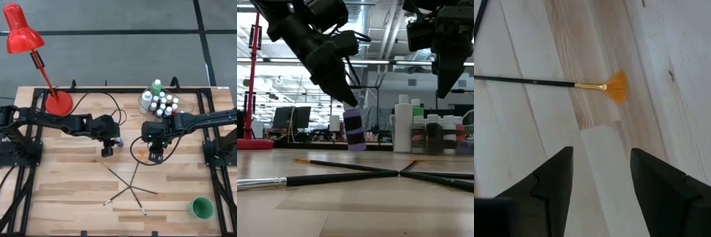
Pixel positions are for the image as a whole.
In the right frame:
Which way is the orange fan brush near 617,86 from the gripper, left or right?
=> right
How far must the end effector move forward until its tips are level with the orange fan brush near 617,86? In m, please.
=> about 0.116 metres
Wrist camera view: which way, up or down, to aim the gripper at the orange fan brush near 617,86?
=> up
